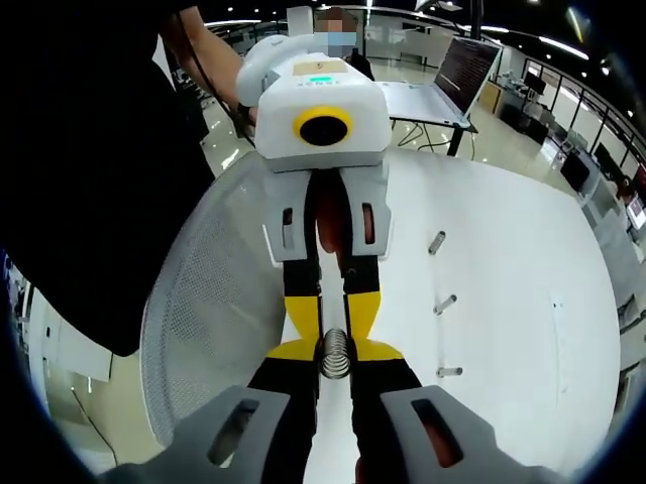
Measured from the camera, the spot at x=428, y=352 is 10.7 inches away.
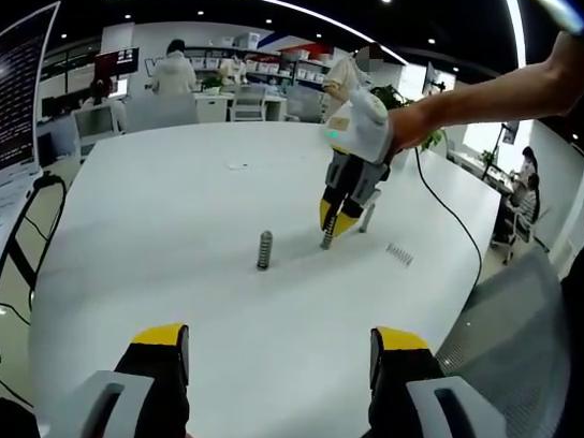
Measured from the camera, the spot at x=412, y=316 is 10.5 inches away.
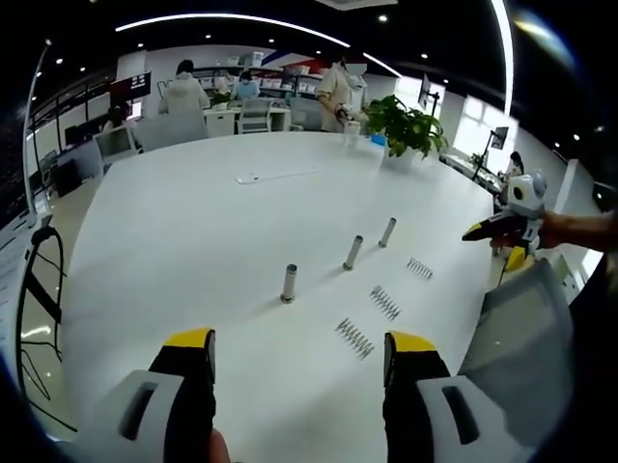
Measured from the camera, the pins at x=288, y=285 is 8.9 inches away.
